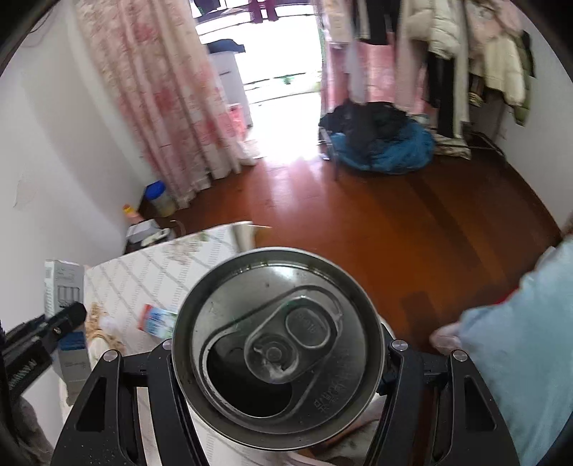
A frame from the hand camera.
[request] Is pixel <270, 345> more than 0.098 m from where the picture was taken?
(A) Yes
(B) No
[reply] B
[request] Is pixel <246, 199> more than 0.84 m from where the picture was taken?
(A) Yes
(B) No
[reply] A
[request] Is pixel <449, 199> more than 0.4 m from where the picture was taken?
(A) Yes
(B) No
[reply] A
